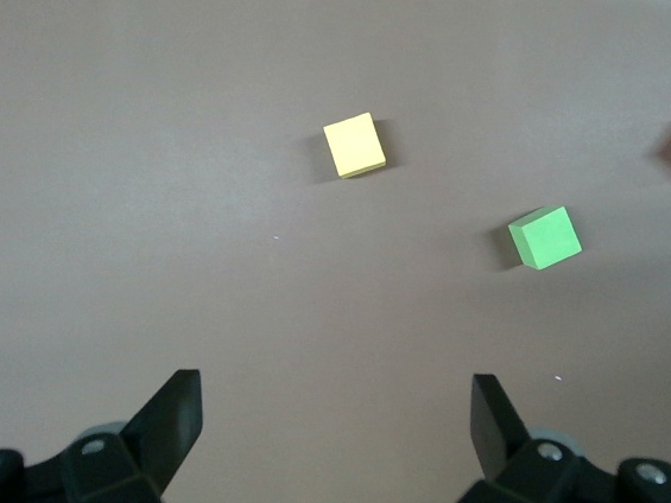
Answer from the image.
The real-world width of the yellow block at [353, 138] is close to 6.0 cm.
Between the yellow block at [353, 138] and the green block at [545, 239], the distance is 26.7 cm.
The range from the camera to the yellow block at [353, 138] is 56.5 cm.
